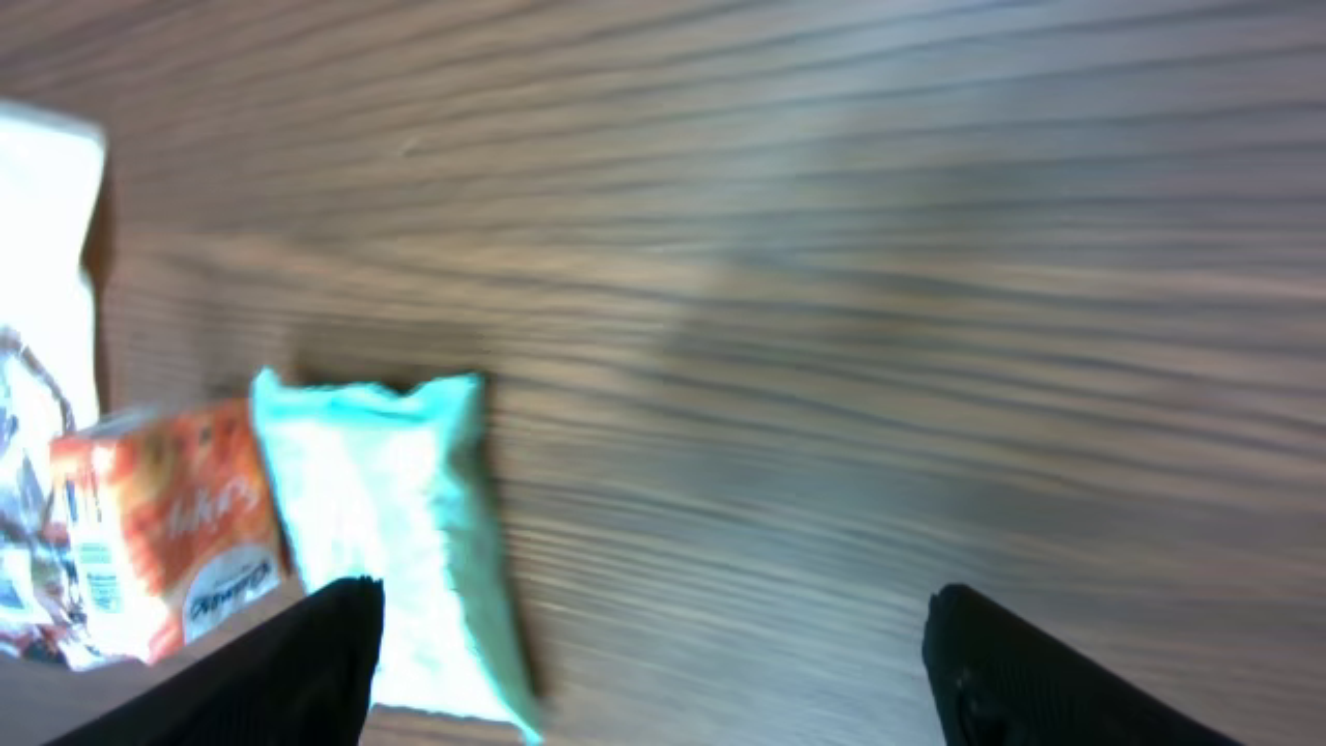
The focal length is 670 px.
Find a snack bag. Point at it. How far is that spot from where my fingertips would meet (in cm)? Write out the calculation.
Where the fingertips would meet: pixel (656, 617), depth: about 9.5 cm
Snack bag: pixel (162, 494), depth: about 20.5 cm
Ahead = object depth - fingertip depth = 20.5 - 9.5 = 11.0 cm
Right of the fingertips: about -15.2 cm
Down from the fingertips: about 0.3 cm
Straight-line distance = sqrt(ahead^2 + right^2 + down^2) = sqrt(11.0^2 + (-15.2)^2 + 0.3^2) = 18.8 cm
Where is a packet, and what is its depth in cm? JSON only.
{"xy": [376, 465], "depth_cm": 18.8}
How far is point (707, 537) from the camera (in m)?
0.192
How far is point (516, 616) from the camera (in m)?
0.221
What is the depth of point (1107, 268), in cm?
14.5
